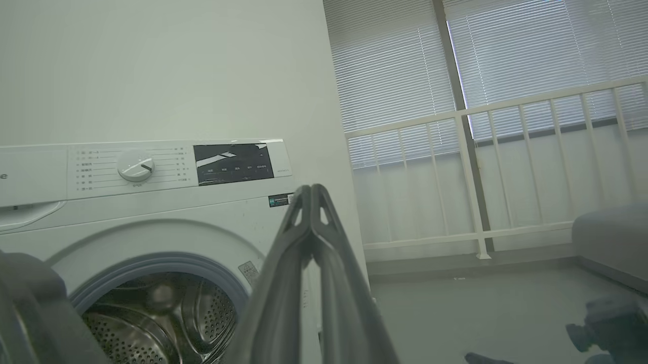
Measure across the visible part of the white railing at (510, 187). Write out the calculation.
Actual span ≈ 88.1 cm
Opposite edges: (494, 103), (520, 233)
Span in the image = √((520 − 494)² + (233 − 103)²) = 133 px
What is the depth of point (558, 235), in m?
1.520
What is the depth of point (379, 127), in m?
1.858
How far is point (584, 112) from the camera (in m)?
1.458
